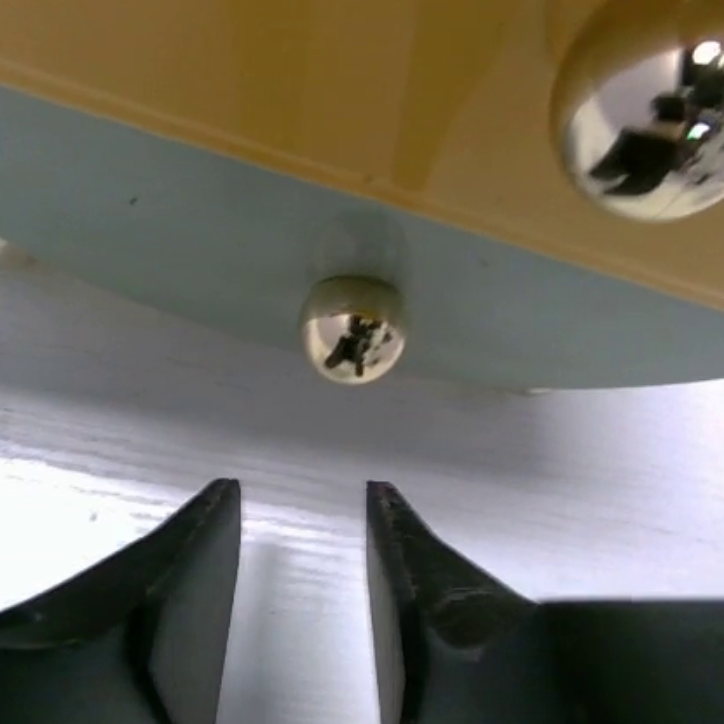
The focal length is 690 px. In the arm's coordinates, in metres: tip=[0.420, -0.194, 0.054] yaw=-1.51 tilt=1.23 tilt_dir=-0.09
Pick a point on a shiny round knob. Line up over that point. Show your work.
Shiny round knob: pixel (351, 320)
Going straight down, the gripper lands at: (248, 523)
Offset right in the picture ~ -0.002 m
Offset up in the picture ~ 0.026 m
Picture right, in the arm's axes = (cos(yaw), sin(yaw)) = (cos(-1.51), sin(-1.51)) = (0.061, -0.998)
Picture up, in the arm's axes = (-sin(yaw), cos(yaw)) = (0.998, 0.061)
Move = offset right * picture right + offset up * picture up = -0.002 * (0.061, -0.998) + 0.026 * (0.998, 0.061) = (0.026, 0.004) m
New position = tip + move = (0.420, -0.194) + (0.026, 0.004) = (0.446, -0.190) m
Length of the move = sqrt(0.026**2 + 0.004**2) = 0.026 m
Already lined up (within 0.02 m)? 0.026 >= 0.02, so no
